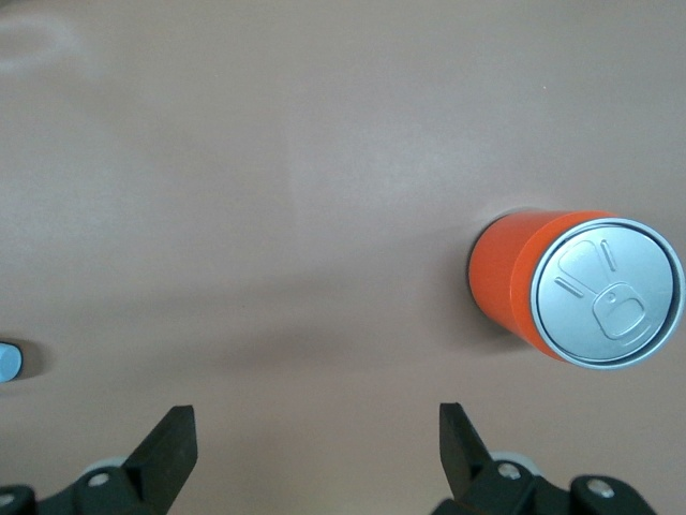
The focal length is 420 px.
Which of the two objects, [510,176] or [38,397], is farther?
[38,397]

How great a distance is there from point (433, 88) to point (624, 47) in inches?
11.14

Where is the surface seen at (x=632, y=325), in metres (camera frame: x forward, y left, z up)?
(0.447, -0.312, -0.072)

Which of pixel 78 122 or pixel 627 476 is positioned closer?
pixel 78 122

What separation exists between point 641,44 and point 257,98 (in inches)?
22.32

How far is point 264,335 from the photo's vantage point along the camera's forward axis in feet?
2.155

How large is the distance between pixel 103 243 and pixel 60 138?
168 mm

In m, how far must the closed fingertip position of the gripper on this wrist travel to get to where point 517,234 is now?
0.424

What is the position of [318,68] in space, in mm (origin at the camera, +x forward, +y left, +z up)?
(609, 40, 282)

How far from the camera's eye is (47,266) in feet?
2.126

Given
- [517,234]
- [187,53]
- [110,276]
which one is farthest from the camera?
[110,276]

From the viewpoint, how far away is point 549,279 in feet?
1.454

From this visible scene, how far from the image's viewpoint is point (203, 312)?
25.74 inches

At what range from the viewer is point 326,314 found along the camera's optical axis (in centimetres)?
65.2

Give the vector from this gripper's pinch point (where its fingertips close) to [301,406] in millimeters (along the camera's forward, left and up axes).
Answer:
(506, 60, -178)

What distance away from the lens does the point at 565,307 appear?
1.464ft

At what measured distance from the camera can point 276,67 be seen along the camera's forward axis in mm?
610

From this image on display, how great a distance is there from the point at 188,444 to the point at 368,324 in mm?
519

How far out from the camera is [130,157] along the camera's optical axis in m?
0.627

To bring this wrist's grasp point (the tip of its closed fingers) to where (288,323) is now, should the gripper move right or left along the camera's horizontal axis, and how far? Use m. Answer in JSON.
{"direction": "left", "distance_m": 0.079}

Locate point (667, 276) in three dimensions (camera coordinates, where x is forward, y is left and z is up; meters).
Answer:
(0.439, -0.344, -0.018)

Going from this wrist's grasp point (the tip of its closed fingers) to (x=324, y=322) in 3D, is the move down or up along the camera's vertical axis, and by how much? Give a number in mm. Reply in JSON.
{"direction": "down", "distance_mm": 39}

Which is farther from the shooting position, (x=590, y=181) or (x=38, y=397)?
(x=38, y=397)

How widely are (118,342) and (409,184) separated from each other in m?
0.525

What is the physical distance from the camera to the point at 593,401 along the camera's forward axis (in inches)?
26.06

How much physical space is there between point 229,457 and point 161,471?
2.078 feet

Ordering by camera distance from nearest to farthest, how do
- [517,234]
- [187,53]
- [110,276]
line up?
[517,234] → [187,53] → [110,276]
